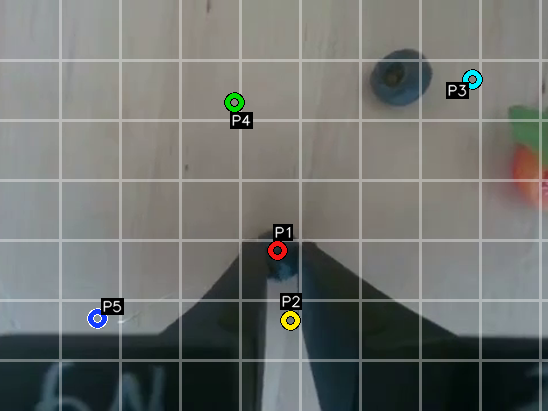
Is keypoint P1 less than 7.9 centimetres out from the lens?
no
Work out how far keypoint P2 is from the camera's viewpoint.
11.1 centimetres or so.
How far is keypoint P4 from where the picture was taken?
About 10.4 centimetres.
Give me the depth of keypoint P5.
10.5 centimetres from the camera.
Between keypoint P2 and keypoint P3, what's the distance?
About 8.8 centimetres, straight-line.
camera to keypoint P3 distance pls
Maybe 11.2 centimetres.
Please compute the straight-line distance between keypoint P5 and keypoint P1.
Best guess: 5.7 centimetres.
